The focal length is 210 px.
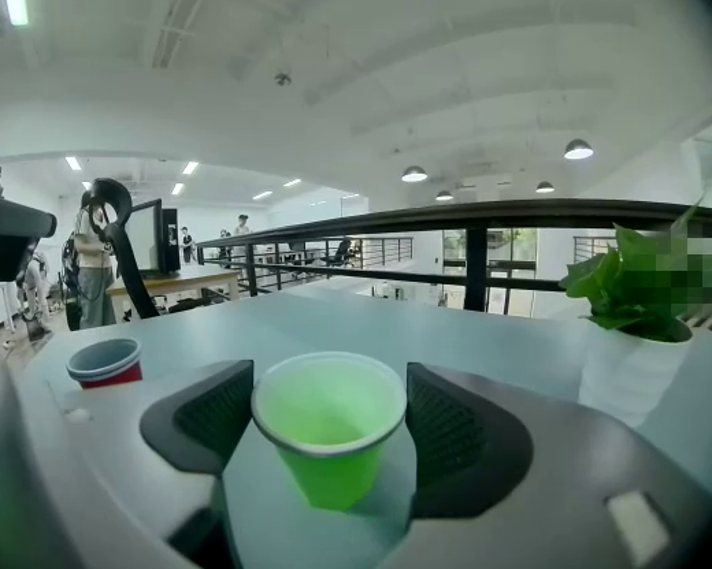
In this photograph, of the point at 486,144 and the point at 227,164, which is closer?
the point at 227,164

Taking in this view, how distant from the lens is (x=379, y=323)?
44.2 centimetres

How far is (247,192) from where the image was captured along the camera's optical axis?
484.2cm

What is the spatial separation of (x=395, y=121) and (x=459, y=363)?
4984 mm

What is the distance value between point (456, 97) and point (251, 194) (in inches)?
209.88

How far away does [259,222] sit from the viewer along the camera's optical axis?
515.1 cm

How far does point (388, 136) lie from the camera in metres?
4.210

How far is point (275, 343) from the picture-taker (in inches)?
13.55

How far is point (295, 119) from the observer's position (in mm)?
2934

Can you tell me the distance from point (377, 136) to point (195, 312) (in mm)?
5319

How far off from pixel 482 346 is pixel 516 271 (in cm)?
791.2

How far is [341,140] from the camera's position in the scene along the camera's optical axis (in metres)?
3.946

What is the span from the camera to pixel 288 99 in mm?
2673

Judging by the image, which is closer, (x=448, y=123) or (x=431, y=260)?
(x=448, y=123)

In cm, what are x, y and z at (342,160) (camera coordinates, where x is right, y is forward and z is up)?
(-23.6, 415.9, 276.0)

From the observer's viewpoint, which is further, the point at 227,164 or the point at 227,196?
the point at 227,196

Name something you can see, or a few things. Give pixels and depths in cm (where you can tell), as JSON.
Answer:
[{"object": "black railing", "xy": [477, 218], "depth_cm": 56.5}, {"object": "cup", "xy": [329, 431]}]

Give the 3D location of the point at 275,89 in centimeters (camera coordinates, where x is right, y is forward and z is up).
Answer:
(-124.9, 244.7, 327.0)
